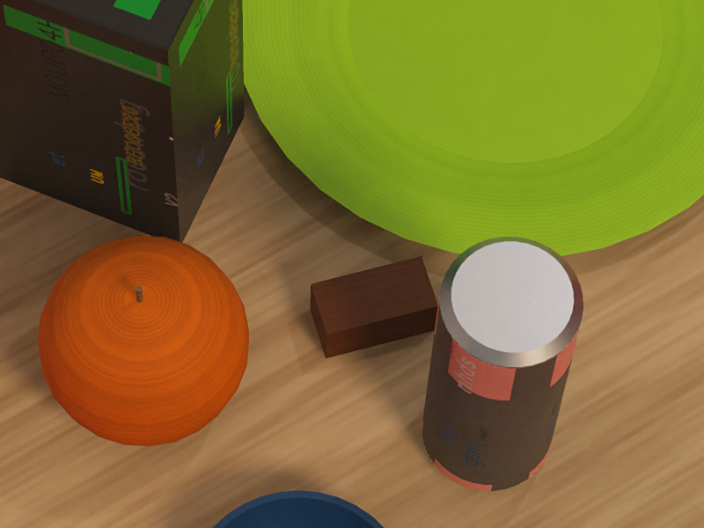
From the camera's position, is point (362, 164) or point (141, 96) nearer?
point (141, 96)

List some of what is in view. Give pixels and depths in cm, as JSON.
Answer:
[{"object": "block", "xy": [373, 307], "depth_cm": 112.9}]

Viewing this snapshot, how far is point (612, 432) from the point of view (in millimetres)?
1134

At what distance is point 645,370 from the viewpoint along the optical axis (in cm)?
114.7

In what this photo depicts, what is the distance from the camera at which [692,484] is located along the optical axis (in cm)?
112.5

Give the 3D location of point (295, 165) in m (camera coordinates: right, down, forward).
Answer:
(-0.024, -0.042, 1.166)

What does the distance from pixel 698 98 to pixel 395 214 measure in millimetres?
144

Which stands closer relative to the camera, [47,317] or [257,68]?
[47,317]

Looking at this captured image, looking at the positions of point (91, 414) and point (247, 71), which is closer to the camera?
point (91, 414)

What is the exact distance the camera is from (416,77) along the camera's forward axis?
1199mm

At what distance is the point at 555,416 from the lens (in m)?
1.08

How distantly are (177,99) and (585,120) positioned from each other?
0.703 ft

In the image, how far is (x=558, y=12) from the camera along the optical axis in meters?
1.22

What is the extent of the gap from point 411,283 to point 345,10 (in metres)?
0.15

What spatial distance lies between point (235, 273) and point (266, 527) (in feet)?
0.39

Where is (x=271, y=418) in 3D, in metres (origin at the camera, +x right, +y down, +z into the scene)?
(-0.033, 0.063, 1.133)

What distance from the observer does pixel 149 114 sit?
1068 millimetres

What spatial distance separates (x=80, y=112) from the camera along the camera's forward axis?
1.09 meters
